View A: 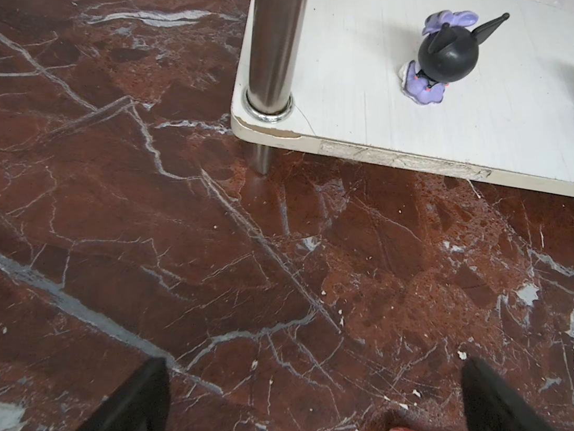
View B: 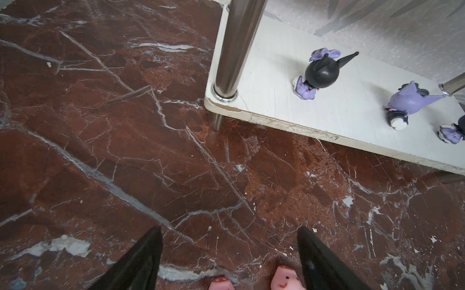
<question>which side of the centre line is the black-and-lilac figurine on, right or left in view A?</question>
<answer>Right.</answer>
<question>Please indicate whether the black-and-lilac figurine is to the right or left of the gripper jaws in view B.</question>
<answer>Right.</answer>
